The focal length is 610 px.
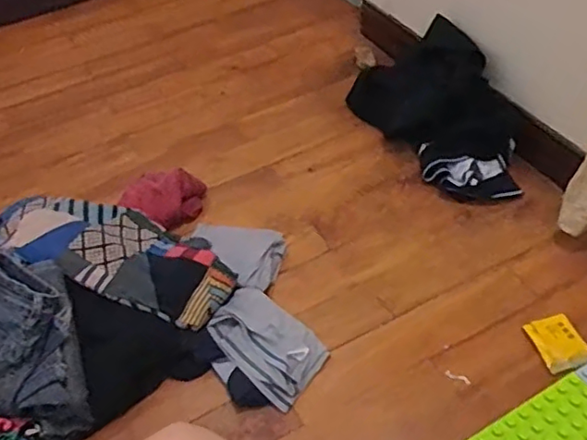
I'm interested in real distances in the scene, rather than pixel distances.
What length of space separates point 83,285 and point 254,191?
399 mm

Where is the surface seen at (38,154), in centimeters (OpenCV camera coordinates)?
(-58.3, -14.9, 137.7)

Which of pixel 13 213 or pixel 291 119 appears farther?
pixel 291 119

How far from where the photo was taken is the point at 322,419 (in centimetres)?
89.7

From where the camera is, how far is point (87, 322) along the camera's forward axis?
90.4cm

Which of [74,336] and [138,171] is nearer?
[74,336]

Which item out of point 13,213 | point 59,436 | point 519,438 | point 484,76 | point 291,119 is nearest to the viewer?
point 519,438

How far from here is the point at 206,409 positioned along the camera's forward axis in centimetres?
92.3

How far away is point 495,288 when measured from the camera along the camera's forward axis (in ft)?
3.422

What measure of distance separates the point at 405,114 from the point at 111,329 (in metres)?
0.734

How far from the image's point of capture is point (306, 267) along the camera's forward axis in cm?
107.8

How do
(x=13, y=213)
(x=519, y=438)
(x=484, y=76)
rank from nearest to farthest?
(x=519, y=438), (x=13, y=213), (x=484, y=76)

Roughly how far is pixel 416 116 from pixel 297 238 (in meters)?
0.374

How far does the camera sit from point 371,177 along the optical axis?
1.237 meters

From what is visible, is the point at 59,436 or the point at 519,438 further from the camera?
the point at 59,436

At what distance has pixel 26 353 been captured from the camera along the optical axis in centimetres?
88.4

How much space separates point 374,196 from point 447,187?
0.142 m

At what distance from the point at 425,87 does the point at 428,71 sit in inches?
1.28

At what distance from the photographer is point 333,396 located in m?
0.920

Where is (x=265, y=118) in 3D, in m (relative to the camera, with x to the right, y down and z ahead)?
(-0.064, -0.233, 1.401)

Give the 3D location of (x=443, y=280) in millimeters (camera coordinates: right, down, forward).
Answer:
(260, 105, 1058)

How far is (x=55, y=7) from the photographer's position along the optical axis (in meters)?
1.759

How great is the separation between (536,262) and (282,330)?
0.468 m
